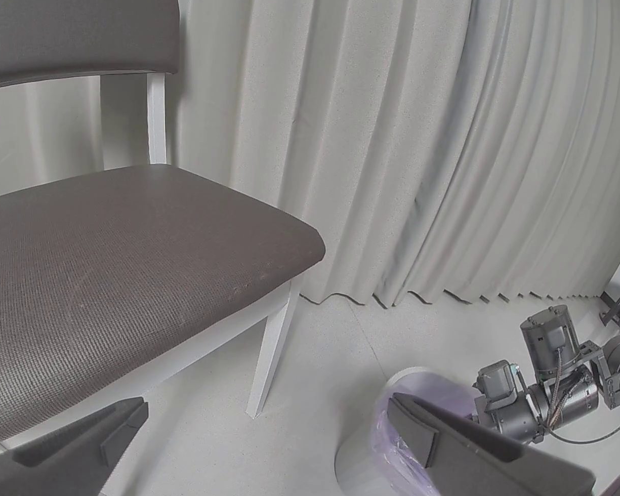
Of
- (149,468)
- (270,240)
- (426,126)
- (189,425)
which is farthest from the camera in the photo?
(426,126)

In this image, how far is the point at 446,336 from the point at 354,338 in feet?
1.293

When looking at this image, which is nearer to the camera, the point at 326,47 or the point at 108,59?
the point at 108,59

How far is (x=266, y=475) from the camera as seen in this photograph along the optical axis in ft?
1.283

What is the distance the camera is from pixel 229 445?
16.59 inches

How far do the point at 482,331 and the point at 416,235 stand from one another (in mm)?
583

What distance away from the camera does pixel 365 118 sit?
60.3 centimetres

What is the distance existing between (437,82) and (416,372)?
669mm

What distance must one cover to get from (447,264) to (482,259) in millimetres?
226

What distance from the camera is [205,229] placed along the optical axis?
0.778 ft

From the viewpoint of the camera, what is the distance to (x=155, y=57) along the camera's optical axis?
340 mm

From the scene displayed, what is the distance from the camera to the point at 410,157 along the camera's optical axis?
69.3cm

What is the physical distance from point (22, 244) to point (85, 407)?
0.498ft

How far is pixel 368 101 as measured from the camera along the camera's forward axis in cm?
58.5

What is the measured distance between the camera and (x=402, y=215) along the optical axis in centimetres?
76.0

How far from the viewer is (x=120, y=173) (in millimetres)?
336

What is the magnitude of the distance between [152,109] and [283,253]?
15.84 inches

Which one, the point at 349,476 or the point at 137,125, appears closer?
the point at 349,476

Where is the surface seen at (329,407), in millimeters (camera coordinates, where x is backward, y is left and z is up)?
(-564, -59, -377)

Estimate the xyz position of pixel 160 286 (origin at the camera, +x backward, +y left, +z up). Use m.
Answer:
(-0.155, 0.100, -0.025)

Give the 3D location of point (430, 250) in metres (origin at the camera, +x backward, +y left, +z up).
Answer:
(-0.959, -0.451, -0.005)

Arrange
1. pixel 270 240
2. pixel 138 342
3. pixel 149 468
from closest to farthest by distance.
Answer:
1. pixel 138 342
2. pixel 270 240
3. pixel 149 468

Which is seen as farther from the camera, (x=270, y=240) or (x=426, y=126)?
(x=426, y=126)
